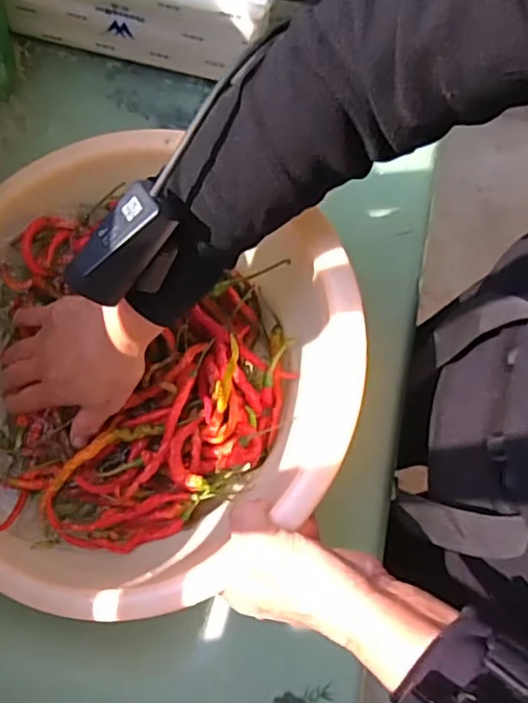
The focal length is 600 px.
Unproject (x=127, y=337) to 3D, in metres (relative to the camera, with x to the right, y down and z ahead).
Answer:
(-0.091, -0.007, 0.376)

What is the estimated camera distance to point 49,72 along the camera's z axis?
524 mm

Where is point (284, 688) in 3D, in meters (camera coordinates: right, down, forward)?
(0.010, 0.251, 0.444)

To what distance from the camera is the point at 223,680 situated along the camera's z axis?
1.430 ft

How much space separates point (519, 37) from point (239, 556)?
0.277 meters

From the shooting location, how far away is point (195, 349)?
0.470 m

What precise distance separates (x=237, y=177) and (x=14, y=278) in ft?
0.805

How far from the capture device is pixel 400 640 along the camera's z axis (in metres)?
0.315

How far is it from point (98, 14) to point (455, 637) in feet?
1.670

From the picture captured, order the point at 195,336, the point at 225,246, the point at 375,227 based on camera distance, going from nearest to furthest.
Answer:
1. the point at 225,246
2. the point at 195,336
3. the point at 375,227

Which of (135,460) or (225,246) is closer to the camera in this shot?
(225,246)

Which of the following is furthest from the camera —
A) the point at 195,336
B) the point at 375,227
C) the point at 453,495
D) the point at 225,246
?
the point at 375,227

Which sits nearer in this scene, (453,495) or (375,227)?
(453,495)

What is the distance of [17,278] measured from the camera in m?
0.483

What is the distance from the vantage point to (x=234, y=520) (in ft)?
1.174

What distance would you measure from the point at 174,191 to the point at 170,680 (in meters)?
0.348

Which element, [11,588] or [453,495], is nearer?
[11,588]

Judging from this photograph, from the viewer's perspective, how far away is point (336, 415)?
39.5 cm

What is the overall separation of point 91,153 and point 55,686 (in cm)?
40.7

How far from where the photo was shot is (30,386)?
447mm

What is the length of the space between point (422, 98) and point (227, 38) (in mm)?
270

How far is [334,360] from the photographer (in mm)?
403

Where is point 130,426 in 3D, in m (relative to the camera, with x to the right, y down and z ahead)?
(-0.107, 0.060, 0.453)
